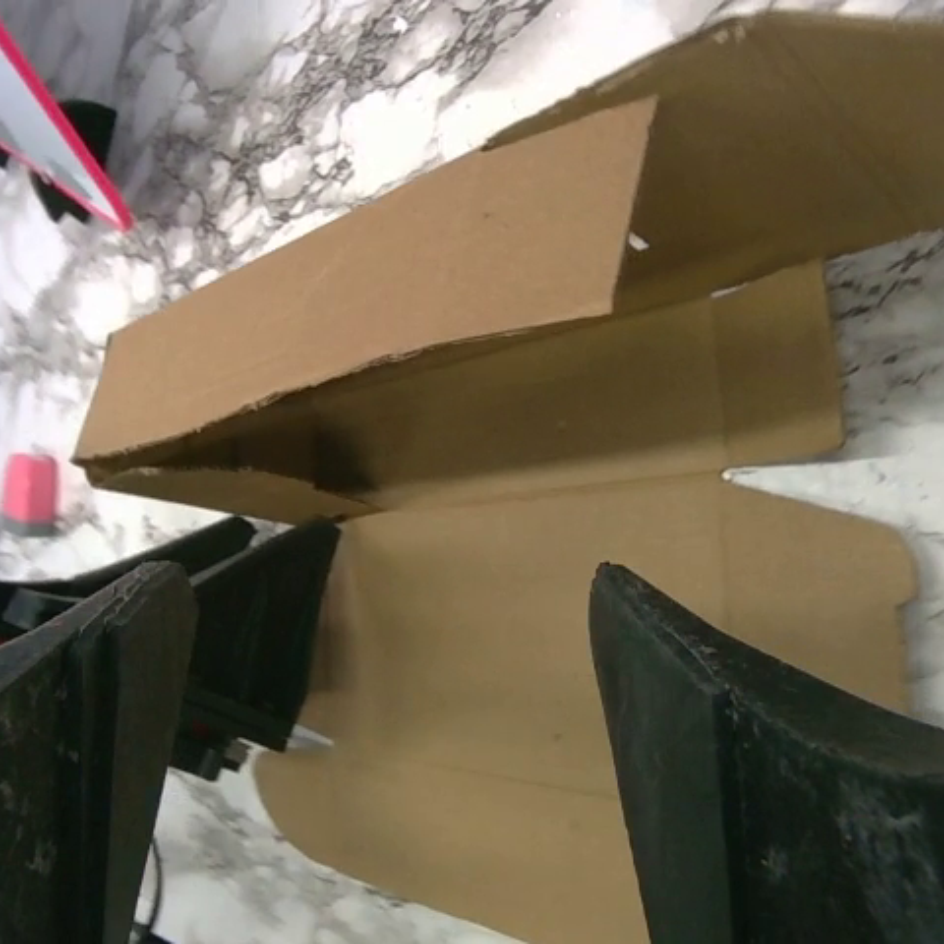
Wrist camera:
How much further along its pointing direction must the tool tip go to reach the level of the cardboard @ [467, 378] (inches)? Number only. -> 5.3
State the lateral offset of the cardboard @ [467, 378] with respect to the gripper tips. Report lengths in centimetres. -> 2.2 to the right
